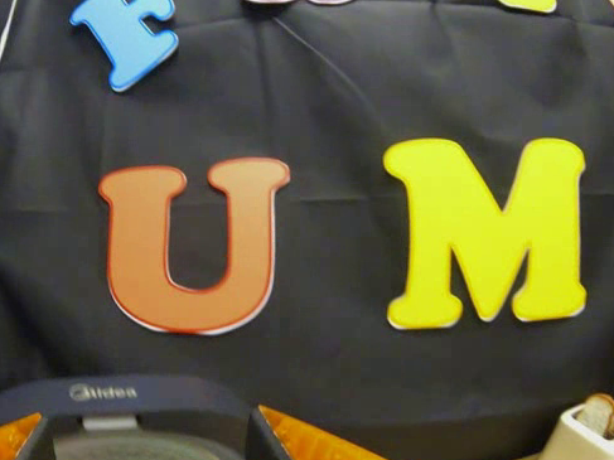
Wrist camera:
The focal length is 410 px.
Q1. Relative to the camera, is the surface at 131,179 farther off than the surface at 213,439?
A1. yes

Q2. Tell me if the surface at 386,305 is nearer to the camera than 340 mm.
A2. no

Q3. I'd like the distance from the camera to the surface at 48,27.
A3. The camera is 629 mm from the surface at 48,27.

Q4. Camera distance of the surface at 479,291?
A4. 528 mm.

Q5. What's the distance from my viewpoint to the surface at 435,385?
A5. Roughly 531 mm from the viewpoint.

Q6. How far off is the surface at 180,362 from whoever took this picture?
A6. Depth: 542 mm.

